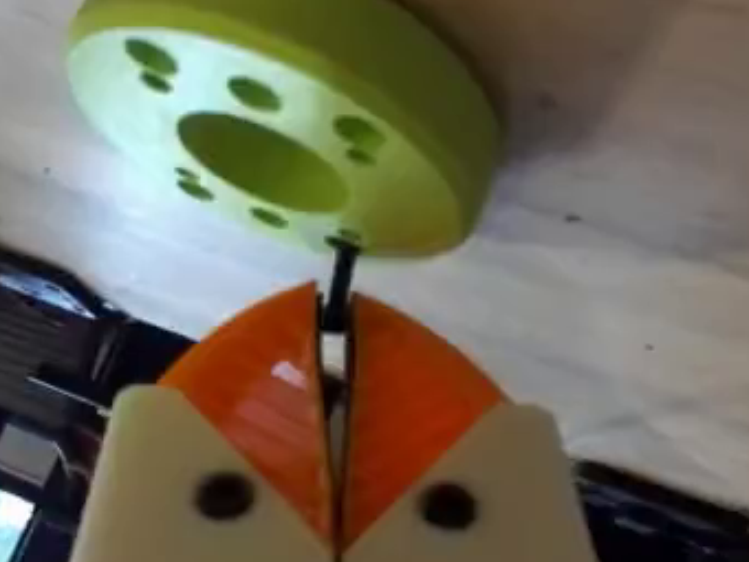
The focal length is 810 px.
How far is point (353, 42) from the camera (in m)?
0.129
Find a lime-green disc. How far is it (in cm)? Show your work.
Location: (298, 109)
Edge pixels: (76, 21), (495, 166)
Size in the image = √((495 − 76)² + (166 − 21)²) = 443 px
True size ≈ 9.3 cm
Depth = focal length × true size ÷ size in the image = 810 × 9.3 ÷ 443 = 17.0 cm
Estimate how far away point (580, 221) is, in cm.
17.8
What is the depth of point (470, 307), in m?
0.257
